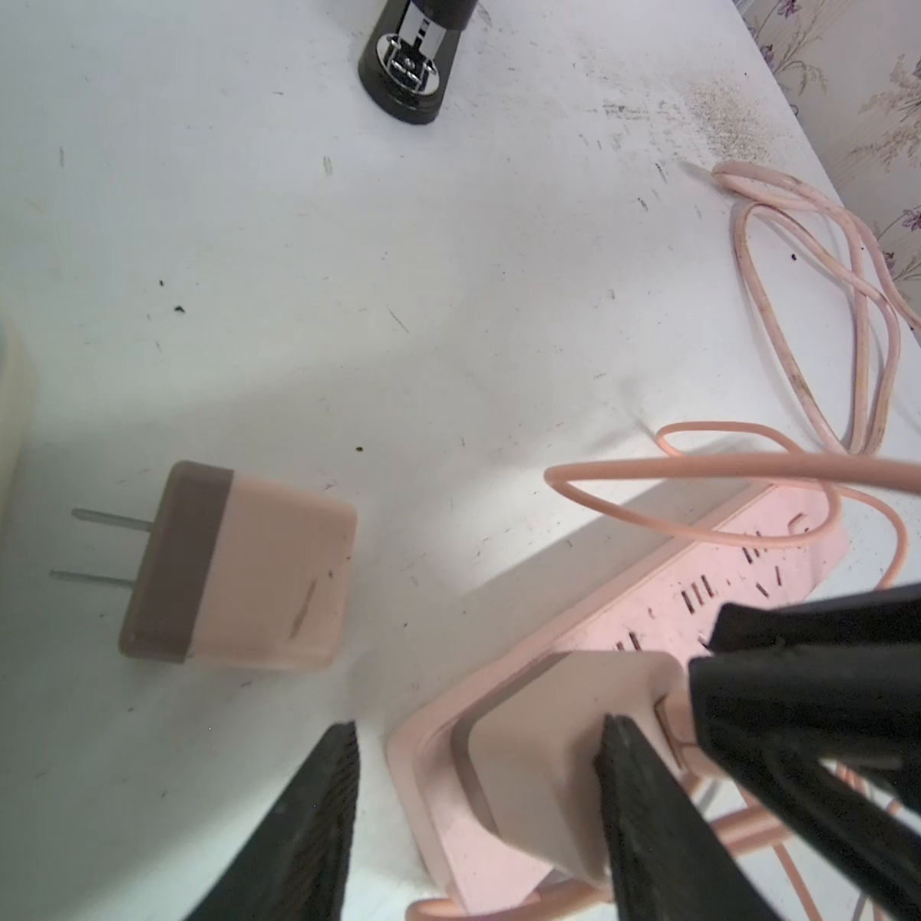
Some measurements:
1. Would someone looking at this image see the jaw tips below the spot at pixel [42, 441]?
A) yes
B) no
A)
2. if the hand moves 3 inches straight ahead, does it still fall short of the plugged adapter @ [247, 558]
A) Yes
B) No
B)
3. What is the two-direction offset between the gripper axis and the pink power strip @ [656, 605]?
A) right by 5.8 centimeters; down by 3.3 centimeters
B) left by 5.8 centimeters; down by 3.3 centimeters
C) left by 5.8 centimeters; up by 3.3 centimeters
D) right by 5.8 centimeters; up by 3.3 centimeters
A)
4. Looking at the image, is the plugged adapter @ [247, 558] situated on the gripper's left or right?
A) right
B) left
B)
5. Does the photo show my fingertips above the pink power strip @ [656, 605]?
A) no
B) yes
A)
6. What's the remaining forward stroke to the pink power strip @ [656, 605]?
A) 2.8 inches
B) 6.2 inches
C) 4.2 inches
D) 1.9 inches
A)
